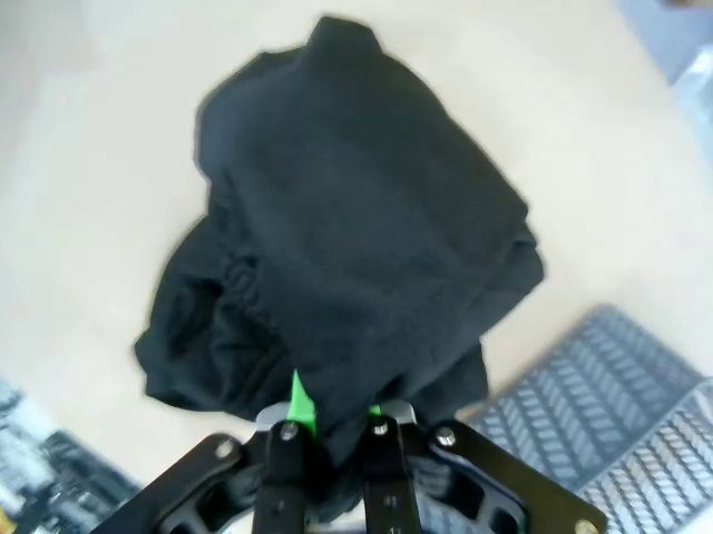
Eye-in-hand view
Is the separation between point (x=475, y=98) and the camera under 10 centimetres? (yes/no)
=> no
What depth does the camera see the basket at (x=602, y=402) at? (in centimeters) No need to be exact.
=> I'd estimate 21 centimetres.
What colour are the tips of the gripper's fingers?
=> The visible parts of the tips are bright green.
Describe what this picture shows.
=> A black gripper with bright green tips is holding a crumpled dark cloth over a pale surface, with a grey basket with a patterned surface at the lower right.
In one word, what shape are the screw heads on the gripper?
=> Round
